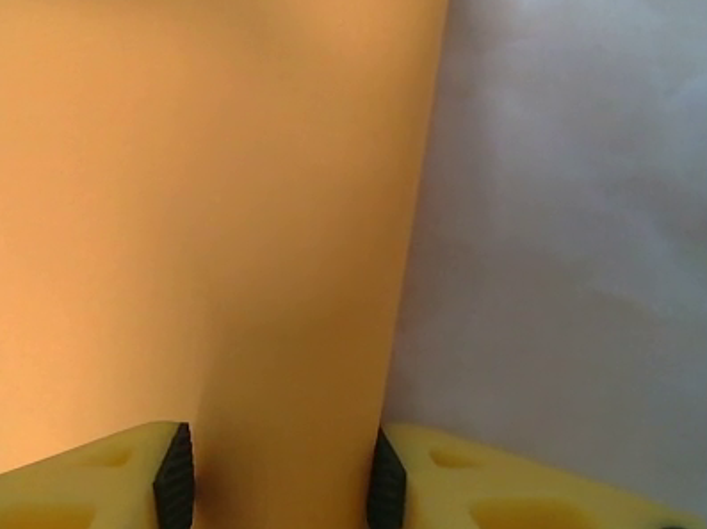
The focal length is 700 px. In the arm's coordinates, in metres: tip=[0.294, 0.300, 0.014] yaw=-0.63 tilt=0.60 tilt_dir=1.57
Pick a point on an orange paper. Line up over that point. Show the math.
Orange paper: at (173, 63)
Spot straight below the gripper: (282, 455)
Gap right in the picture ≈ -0.017 m
Gap up in the picture ≈ 0.054 m
Picture right, in the arm's axes = (cos(yaw), sin(yaw)) = (cos(-0.63), sin(-0.63)) = (0.808, -0.589)
Picture up, in the arm's axes = (-sin(yaw), cos(yaw)) = (0.589, 0.808)
Move = gap right × picture right + gap up × picture up = -0.017 × (0.808, -0.589) + 0.054 × (0.589, 0.808) = (0.018, 0.054) m
Goal = tip + move = (0.294, 0.300) + (0.018, 0.054) = (0.312, 0.354) m
Distance to move = √(0.018² + 0.054²) = 0.057 m
Lined up to begin with (within 0.02 m)? 0.057 ≥ 0.02, so no
